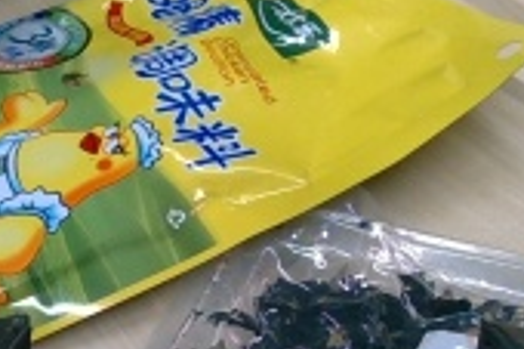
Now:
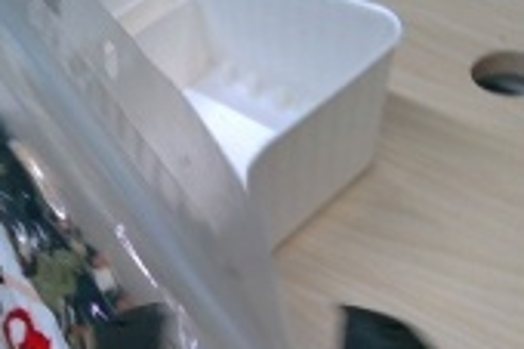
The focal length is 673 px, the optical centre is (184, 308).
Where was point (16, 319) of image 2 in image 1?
moved
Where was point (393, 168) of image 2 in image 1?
out of view
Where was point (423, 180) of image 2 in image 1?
out of view
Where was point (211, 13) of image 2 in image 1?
out of view
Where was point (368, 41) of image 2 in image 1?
out of view
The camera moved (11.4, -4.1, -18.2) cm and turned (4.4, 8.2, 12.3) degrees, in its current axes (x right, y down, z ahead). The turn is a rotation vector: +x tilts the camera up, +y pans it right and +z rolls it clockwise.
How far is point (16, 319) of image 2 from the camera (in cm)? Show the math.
Same point in image 1: it moved, so can't triangulate
Depth by eye ≈ 21.0 cm
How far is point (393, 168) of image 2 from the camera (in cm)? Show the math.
Same point in image 1: out of view, so can't triangulate
Depth by eye ≈ 40.8 cm
